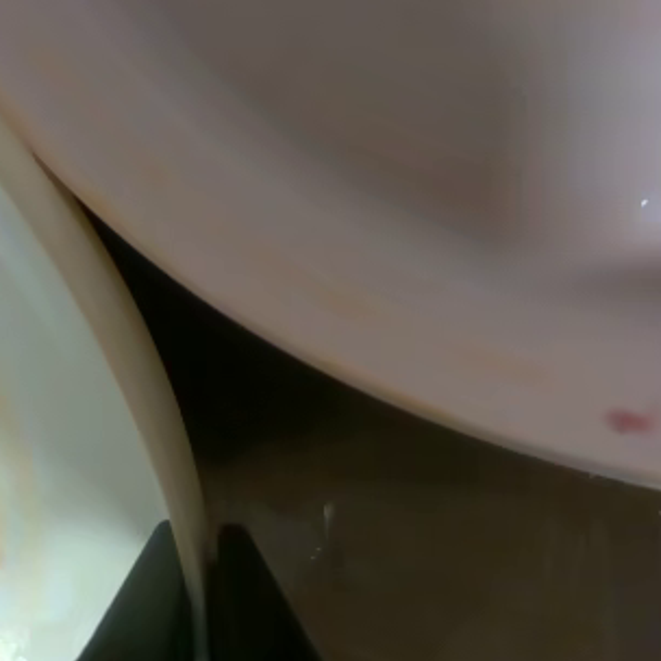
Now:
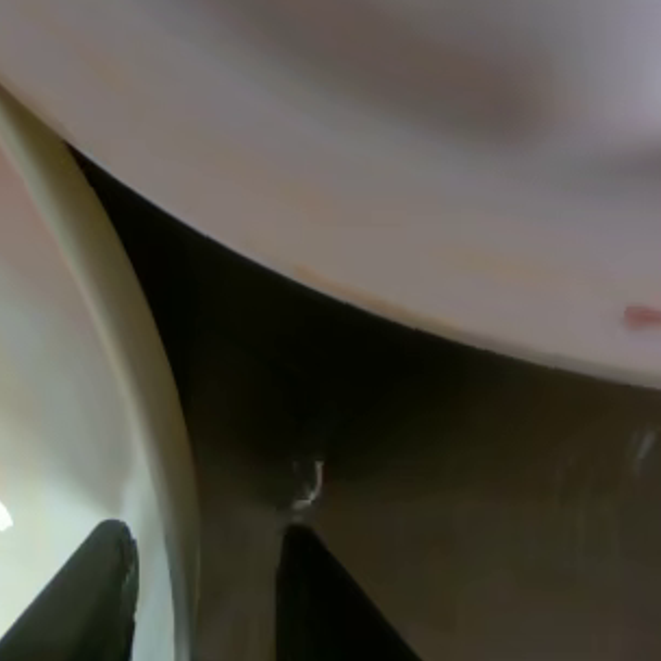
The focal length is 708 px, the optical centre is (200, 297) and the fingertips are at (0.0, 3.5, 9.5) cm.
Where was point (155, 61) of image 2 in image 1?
[194, 157]
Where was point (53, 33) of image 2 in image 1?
[103, 128]
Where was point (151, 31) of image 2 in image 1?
[191, 129]
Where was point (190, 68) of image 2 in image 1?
[225, 164]
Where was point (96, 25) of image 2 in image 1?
[142, 121]
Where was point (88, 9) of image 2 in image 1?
[134, 107]
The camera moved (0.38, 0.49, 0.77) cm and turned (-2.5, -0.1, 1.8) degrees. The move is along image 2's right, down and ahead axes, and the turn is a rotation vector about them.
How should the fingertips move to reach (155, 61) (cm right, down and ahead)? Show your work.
In image 1: (194, 157)
Lens distortion: small
With the camera's turn undone = (194, 157) rotated by (2.5, 0.1, -1.8) degrees = (190, 125)
Disparity in y = 125 - 61 = 64 px
Pixels from centre = 125 - 297 = -172 px
Depth = (focal length * move down - pixels from centre * move ahead) / disparity = (708 * 0.49 - (-172) * 0.77) / 64 = (346.92 - (-132.44)) / 64 = 479.36 / 64 = 7.5 cm
Right of the camera = (x - centre x) * depth / focal length = (155 - 200) * 7.5 / 708 = -0.5 cm
Down from the camera = (y - centre y) * depth / focal length = (61 - 297) * 7.5 / 708 = -2.5 cm
Offset = (right, down, depth) - fingertips = (-0.5, -2.5, 7.5) - (0.0, 3.5, 9.5) = (-0.5, -6.0, -2.0) cm
Between the fingers? no
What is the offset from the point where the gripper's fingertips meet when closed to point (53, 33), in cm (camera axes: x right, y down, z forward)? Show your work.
In image 1: (103, 128)
Lens distortion: small
With the camera's turn undone = (103, 128) rotated by (2.5, 0.1, -1.8) degrees = (97, 98)
Disparity in y = 98 - 33 = 65 px
Pixels from centre = 98 - 297 = -199 px
Depth = (focal length * move down - pixels from centre * move ahead) / disparity = (708 * 0.49 - (-199) * 0.77) / 65 = (346.92 - (-153.23)) / 65 = 500.15 / 65 = 7.7 cm
Right of the camera = (x - centre x) * depth / focal length = (53 - 200) * 7.7 / 708 = -1.6 cm
Down from the camera = (y - centre y) * depth / focal length = (33 - 297) * 7.7 / 708 = -2.9 cm
Offset = (right, down, depth) - fingertips = (-1.6, -2.9, 7.7) - (0.0, 3.5, 9.5) = (-1.6, -6.4, -1.8) cm
Between the fingers? no
